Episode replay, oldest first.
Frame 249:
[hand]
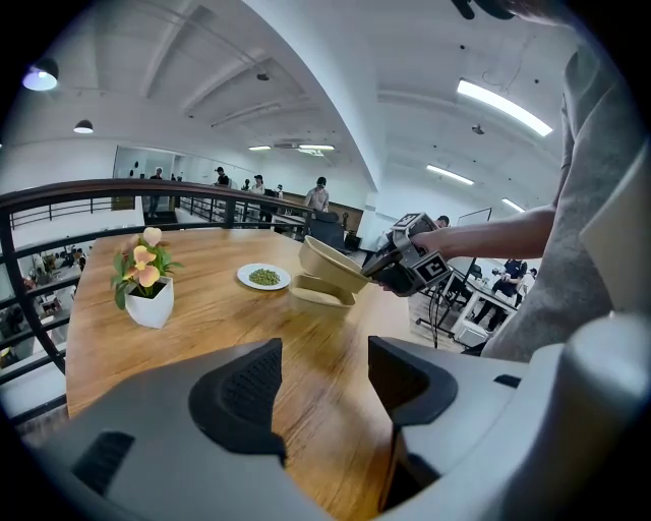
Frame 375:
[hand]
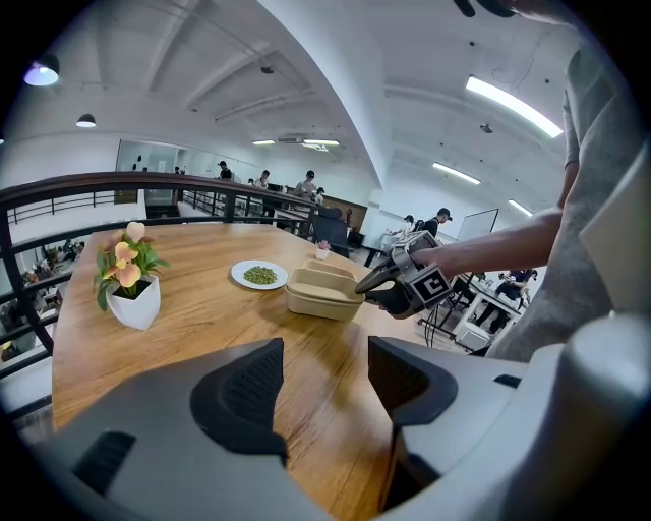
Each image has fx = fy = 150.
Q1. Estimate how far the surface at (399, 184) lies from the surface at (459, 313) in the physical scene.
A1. Straight line: 3.86 metres.

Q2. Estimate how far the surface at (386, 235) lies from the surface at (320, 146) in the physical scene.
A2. About 3.55 metres.

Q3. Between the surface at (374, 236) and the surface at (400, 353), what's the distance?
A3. 5.06 metres or so.

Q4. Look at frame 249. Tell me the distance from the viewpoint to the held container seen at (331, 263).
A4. It's 0.31 metres away.

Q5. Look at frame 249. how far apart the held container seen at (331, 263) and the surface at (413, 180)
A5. Roughly 5.21 metres in a straight line.

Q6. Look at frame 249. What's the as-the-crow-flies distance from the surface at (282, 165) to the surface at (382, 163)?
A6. Close to 3.81 metres.

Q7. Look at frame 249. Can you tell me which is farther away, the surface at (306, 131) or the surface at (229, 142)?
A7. I think the surface at (229, 142).

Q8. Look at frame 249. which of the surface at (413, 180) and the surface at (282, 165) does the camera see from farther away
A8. Looks like the surface at (282, 165).

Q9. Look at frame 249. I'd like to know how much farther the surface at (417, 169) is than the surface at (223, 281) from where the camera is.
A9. Roughly 3.51 metres.

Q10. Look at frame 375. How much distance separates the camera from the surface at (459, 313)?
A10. The surface at (459, 313) sits about 2.33 metres away.

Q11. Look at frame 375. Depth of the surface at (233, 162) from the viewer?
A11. 5.14 metres, roughly.

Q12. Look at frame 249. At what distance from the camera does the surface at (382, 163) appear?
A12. It's roughly 3.79 metres from the lens.

